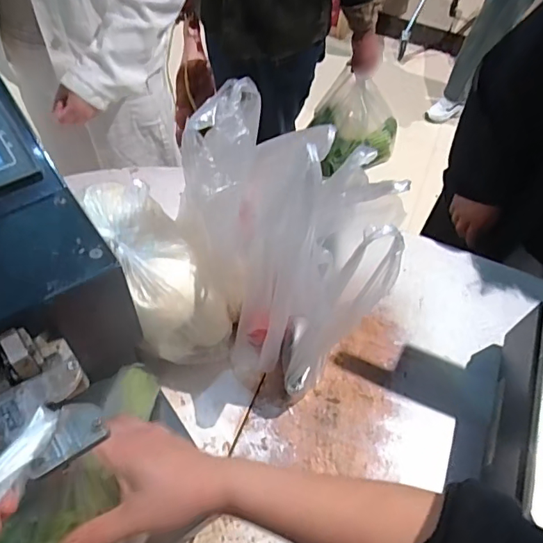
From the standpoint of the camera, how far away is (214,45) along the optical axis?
120.1cm

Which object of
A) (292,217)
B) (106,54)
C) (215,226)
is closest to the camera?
(292,217)

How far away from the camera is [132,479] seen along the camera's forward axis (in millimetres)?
373

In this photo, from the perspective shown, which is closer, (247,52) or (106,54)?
(106,54)

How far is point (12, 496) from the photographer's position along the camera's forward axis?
0.28 meters

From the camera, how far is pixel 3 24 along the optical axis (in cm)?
82.8

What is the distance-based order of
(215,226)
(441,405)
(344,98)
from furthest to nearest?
(344,98)
(441,405)
(215,226)

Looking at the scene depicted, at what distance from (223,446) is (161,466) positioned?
0.912 ft

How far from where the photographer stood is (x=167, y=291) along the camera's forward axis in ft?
1.83

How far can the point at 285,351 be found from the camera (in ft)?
2.19

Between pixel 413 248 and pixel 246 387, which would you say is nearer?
pixel 246 387

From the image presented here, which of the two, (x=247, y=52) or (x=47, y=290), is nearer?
(x=47, y=290)

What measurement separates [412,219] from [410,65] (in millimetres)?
935

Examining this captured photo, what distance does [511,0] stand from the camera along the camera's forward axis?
1824mm

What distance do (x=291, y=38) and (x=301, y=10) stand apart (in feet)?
0.22

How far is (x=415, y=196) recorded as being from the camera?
6.885 feet

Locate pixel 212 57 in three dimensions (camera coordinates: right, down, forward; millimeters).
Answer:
(-152, -548, 1250)

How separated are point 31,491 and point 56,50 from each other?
28.97 inches

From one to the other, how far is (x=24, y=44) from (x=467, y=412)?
93.8 cm

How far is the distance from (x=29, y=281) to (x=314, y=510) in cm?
25.0

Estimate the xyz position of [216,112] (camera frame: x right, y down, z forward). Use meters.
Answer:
(-0.054, -0.156, 0.478)

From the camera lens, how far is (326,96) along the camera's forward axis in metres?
1.40

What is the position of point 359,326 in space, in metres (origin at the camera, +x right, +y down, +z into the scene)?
(0.134, 0.085, 0.745)
